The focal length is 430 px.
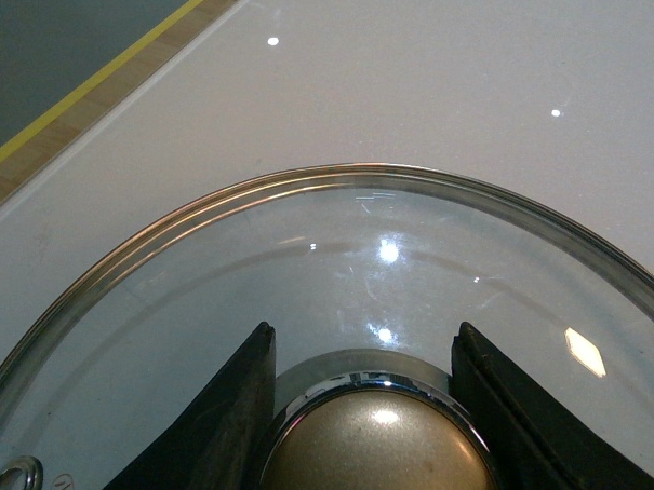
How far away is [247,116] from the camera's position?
0.778 feet

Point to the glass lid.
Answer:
[335, 250]

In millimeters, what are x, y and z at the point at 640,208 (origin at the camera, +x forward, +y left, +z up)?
(191, -139, 16)

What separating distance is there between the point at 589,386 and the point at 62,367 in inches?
7.04

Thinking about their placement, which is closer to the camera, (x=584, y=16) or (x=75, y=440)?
(x=75, y=440)

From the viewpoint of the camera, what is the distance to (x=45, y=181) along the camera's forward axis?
0.693ft

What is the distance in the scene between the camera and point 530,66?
25.8cm

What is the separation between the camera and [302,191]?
0.18 metres

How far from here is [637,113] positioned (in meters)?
0.23

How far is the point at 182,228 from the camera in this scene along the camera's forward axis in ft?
0.54

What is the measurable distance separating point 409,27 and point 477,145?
0.396ft

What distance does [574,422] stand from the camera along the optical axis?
69 mm

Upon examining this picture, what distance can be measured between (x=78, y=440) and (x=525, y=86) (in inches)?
10.63

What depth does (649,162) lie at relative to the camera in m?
0.21

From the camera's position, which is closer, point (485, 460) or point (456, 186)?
point (485, 460)

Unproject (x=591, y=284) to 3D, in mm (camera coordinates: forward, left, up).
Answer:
(161, -99, -15)

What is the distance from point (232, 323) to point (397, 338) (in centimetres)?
6.1

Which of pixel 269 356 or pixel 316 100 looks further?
pixel 316 100
